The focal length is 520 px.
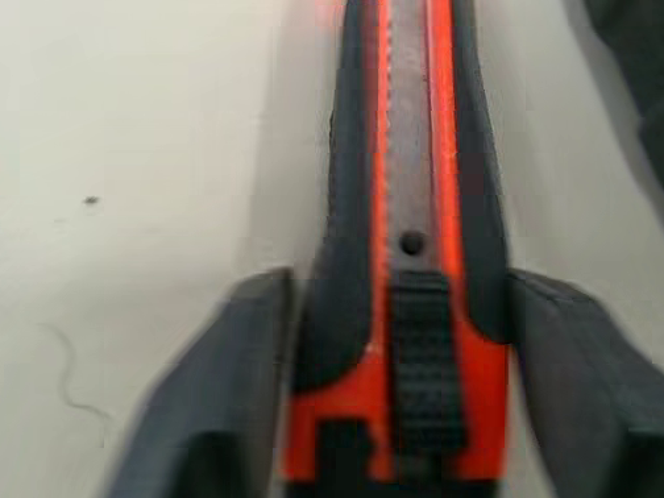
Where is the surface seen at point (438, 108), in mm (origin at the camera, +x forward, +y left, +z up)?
(106, -22, 29)

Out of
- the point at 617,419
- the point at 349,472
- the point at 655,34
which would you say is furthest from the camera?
the point at 655,34

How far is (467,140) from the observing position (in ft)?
0.340

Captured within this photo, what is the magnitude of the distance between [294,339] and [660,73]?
9.7 cm

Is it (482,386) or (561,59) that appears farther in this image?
(561,59)

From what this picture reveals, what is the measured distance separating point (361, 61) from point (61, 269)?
0.073 m

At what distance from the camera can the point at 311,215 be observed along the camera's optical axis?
4.25 inches

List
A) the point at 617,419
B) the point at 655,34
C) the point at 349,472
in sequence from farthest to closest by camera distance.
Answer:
the point at 655,34
the point at 349,472
the point at 617,419

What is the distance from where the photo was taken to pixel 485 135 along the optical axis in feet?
0.344

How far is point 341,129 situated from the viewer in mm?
104

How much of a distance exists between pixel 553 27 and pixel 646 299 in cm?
7.4

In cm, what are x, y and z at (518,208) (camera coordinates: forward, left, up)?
(11.1, -4.0, 0.9)

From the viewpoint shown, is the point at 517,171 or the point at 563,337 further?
the point at 517,171

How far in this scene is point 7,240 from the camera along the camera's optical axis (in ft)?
0.341

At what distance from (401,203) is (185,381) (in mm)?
50

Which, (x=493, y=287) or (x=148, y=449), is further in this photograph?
(x=493, y=287)

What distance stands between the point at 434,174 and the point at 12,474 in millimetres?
91

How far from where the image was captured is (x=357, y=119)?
0.341 ft

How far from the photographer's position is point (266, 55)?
121 mm

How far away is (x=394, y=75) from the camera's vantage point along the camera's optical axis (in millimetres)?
109

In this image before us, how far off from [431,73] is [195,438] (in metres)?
0.085

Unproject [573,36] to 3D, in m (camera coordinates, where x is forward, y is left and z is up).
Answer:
(0.132, -0.062, 0.055)

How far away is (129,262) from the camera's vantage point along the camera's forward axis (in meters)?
0.104
